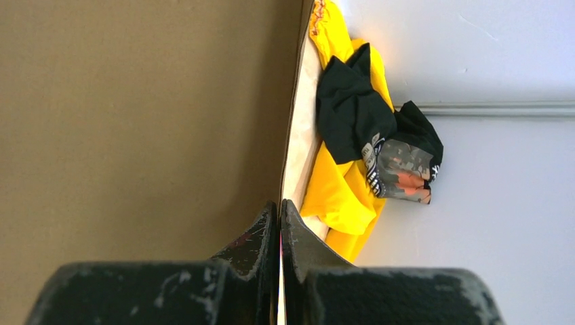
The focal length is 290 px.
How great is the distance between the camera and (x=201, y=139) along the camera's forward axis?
0.205 meters

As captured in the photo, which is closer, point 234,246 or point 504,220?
point 234,246

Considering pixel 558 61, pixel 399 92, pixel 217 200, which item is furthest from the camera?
pixel 399 92

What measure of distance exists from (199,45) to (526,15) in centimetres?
56.6

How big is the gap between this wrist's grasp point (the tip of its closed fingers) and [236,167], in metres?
0.056

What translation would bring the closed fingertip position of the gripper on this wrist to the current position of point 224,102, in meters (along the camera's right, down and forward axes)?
(-0.039, -0.063, 0.051)

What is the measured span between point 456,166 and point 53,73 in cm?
71.7

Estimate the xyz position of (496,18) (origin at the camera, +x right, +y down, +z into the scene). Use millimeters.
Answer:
(363, -255, 505)

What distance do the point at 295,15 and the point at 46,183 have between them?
218mm

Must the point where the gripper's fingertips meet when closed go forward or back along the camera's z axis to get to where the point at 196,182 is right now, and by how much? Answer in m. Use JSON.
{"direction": "forward", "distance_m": 0.055}

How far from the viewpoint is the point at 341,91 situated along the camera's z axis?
53.7cm

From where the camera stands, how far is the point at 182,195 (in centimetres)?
20.7

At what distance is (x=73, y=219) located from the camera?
223 millimetres

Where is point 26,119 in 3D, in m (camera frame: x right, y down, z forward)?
(-0.189, -0.033, 0.209)

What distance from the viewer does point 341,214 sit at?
45.2cm

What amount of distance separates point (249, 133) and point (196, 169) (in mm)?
47

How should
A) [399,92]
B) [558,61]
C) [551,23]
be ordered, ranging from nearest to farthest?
1. [551,23]
2. [558,61]
3. [399,92]

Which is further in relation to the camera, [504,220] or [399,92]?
[399,92]

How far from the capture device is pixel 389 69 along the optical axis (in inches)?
26.90

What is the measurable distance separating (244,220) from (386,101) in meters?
0.518

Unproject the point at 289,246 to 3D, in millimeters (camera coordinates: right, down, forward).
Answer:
(0, 24, 87)

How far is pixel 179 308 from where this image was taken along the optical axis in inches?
1.19

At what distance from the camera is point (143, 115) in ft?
0.720

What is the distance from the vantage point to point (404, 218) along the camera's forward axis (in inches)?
25.56

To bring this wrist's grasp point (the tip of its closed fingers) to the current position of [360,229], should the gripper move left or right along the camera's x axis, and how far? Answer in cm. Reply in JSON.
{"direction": "right", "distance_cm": 12.3}

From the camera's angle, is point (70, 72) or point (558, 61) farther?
point (558, 61)
